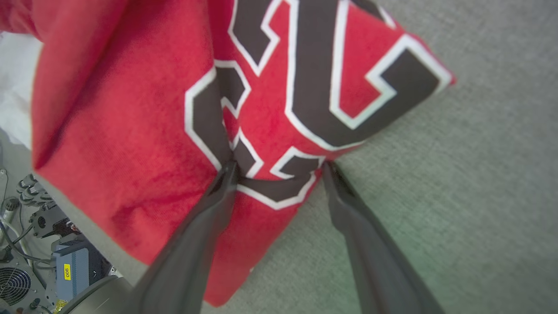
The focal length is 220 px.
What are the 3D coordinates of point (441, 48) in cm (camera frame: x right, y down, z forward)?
(5.5, -3.5, 6.9)

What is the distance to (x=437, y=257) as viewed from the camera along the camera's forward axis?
0.253 feet

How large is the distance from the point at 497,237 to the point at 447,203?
0.87 inches

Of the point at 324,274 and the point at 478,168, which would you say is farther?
the point at 324,274

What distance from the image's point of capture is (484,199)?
0.234ft

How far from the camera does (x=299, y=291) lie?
98 millimetres

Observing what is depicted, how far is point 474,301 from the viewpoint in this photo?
0.250ft

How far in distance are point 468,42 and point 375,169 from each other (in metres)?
0.052

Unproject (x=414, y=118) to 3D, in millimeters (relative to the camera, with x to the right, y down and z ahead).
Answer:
(49, -12, 74)

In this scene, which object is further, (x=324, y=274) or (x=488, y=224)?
(x=324, y=274)

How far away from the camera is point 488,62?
6.7 centimetres

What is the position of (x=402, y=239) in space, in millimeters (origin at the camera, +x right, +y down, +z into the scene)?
(48, 32, 79)

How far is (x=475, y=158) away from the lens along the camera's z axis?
0.070 m

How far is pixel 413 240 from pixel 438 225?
0.033ft

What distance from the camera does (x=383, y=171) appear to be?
3.13 inches

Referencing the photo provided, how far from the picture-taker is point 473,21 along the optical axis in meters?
0.066

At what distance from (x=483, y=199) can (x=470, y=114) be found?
30mm

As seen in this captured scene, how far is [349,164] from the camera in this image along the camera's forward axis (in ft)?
0.283

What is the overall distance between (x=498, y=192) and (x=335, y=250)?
6.3 centimetres
